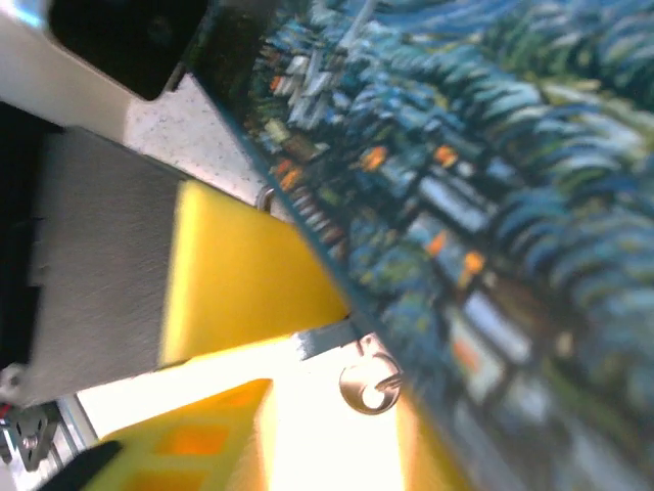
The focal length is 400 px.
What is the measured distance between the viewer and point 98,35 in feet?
0.347

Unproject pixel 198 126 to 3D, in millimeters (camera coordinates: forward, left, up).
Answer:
(255, 83, 79)

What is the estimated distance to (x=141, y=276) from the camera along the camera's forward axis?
74 mm

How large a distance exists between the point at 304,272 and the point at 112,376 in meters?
0.041

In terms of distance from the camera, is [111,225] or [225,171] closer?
[111,225]

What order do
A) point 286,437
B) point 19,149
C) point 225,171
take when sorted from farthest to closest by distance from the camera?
point 225,171 → point 286,437 → point 19,149

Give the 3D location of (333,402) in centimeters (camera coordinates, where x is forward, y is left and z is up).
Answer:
(18.1, -0.2, -6.9)

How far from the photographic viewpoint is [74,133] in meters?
0.084

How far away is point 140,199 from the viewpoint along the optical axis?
76 millimetres

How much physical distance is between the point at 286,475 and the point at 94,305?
0.512 ft

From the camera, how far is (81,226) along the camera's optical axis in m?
0.080

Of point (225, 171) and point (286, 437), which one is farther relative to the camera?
point (225, 171)

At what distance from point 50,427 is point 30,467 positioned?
5.4 cm

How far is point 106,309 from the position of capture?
0.076 m

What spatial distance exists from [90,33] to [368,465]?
0.181 m

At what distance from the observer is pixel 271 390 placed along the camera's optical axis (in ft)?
0.273

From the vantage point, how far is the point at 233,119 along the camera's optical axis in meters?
0.091
